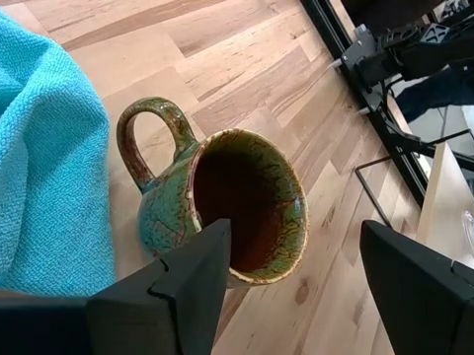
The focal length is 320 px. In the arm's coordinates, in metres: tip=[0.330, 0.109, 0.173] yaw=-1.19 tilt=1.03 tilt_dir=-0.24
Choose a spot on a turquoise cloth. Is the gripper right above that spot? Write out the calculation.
Turquoise cloth: pixel (35, 243)
Going straight down, the gripper lands at: (107, 283)
Gap right in the image ≈ -0.054 m
Gap up in the image ≈ 0.017 m
Image right, in the arm's axes = (cos(yaw), sin(yaw)) = (cos(-1.19), sin(-1.19)) = (0.372, -0.928)
Image up, in the arm's axes = (-sin(yaw), cos(yaw)) = (0.928, 0.372)
Move = gap right × image right + gap up × image up = -0.054 × (0.372, -0.928) + 0.017 × (0.928, 0.372) = (-0.004, 0.056) m
Target = tip + move = (0.330, 0.109) + (-0.004, 0.056) = (0.326, 0.165) m
Distance to move = √((-0.004)² + 0.056²) = 0.056 m
Lined up (within 0.02 m)? 0.056 ≥ 0.02, so no
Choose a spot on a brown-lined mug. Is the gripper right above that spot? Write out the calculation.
Brown-lined mug: pixel (229, 178)
Going straight down, the gripper lands at: (107, 283)
Gap right in the image ≈ 0.055 m
Gap up in the image ≈ 0.080 m
Image right, in the arm's axes = (cos(yaw), sin(yaw)) = (cos(-1.19), sin(-1.19)) = (0.372, -0.928)
Image up, in the arm's axes = (-sin(yaw), cos(yaw)) = (0.928, 0.372)
Move = gap right × image right + gap up × image up = 0.055 × (0.372, -0.928) + 0.080 × (0.928, 0.372) = (0.095, -0.021) m
Target = tip + move = (0.330, 0.109) + (0.095, -0.021) = (0.425, 0.088) m
Distance to move = √(0.095² + (-0.021)²) = 0.097 m
Lined up (within 0.02 m)? 0.097 ≥ 0.02, so no
